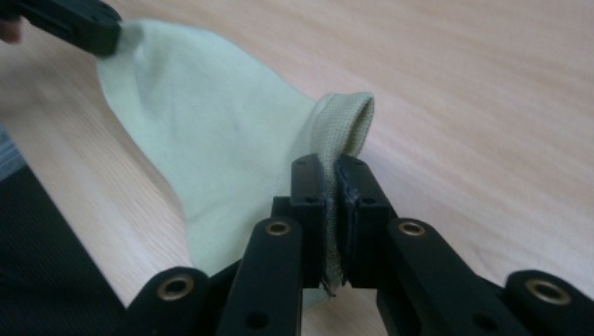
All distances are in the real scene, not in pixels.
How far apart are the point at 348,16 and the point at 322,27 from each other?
21 millimetres

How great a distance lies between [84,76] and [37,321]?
0.548ft

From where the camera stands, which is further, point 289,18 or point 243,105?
point 289,18

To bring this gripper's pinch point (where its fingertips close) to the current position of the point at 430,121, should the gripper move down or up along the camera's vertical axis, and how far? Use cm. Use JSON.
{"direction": "up", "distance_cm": 3.2}

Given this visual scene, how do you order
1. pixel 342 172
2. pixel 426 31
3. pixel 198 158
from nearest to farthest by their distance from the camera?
pixel 342 172 < pixel 198 158 < pixel 426 31

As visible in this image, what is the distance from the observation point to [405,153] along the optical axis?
16.1cm

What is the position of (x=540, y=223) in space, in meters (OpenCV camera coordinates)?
(0.110, 0.025, 0.136)

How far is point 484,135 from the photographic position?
0.527 feet

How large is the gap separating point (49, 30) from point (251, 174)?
0.140 metres

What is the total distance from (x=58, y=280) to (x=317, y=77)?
0.598 ft

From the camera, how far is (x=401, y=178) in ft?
0.508

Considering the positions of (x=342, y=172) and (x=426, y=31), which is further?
(x=426, y=31)

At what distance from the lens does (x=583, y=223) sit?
13.4cm

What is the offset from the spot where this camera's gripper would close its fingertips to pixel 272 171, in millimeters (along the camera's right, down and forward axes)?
(-20, -5, 29)

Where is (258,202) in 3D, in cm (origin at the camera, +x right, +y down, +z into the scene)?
(-1.7, 1.5, 13.5)

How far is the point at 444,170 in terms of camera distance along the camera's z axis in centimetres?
15.4

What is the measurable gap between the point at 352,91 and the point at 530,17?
0.129m

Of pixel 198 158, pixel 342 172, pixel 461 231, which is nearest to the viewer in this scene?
pixel 342 172

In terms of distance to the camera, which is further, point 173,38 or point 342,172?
point 173,38

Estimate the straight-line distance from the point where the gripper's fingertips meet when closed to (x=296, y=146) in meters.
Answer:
0.034

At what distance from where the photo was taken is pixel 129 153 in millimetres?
186

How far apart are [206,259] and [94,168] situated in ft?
0.343

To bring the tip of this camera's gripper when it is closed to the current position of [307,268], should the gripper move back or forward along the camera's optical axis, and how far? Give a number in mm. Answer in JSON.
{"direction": "back", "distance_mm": 35}

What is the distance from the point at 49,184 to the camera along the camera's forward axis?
0.182 metres

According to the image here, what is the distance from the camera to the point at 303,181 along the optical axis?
8.5cm

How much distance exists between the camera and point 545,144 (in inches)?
6.05

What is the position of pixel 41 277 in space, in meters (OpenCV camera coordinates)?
(-0.132, 0.057, 0.156)
